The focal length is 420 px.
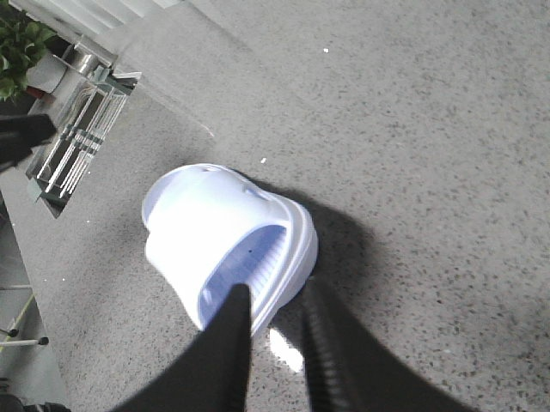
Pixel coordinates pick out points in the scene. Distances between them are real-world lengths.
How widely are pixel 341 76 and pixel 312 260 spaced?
0.188m

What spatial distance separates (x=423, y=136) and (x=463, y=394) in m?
0.168

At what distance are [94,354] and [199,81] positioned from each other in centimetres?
39.9

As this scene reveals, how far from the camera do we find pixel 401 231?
27.6 cm

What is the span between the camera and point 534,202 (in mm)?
227

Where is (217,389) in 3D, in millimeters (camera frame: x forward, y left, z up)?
(67, 10, -31)

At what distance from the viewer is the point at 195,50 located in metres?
0.717

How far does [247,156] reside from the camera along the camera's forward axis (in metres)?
0.448

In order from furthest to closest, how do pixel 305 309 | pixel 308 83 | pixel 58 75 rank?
pixel 58 75, pixel 308 83, pixel 305 309

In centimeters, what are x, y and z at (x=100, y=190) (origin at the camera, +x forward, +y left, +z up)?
(72.5, 30.4, 1.2)

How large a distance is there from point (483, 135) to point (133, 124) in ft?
2.117

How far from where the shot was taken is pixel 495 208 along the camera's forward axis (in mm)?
241

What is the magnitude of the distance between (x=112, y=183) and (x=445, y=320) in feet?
1.986

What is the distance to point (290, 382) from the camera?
28.2cm

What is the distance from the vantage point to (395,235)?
277mm

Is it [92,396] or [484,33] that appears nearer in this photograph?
[484,33]

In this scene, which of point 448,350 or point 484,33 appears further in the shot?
point 484,33

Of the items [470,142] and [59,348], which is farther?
[59,348]

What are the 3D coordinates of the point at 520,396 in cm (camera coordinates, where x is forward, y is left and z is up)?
(19.3, -11.0, -9.1)

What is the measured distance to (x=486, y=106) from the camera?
276mm

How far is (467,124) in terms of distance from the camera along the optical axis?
27.9 cm

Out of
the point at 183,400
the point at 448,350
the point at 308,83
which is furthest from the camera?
the point at 308,83

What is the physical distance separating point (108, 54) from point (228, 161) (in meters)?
0.769
